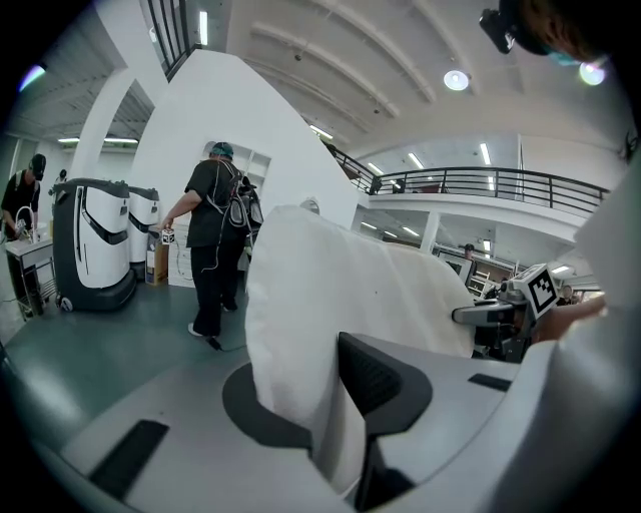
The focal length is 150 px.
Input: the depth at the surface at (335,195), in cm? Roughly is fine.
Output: 270 centimeters, roughly.
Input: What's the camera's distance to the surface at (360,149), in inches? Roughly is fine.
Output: About 221 inches.
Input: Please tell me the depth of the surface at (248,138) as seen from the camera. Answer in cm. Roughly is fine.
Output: Roughly 169 centimeters from the viewpoint.
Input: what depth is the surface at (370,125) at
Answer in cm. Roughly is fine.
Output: The depth is 471 centimeters.
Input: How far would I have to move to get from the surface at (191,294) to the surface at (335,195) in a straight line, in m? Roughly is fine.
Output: 2.66 meters or so.
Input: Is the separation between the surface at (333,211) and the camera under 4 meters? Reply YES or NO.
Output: YES
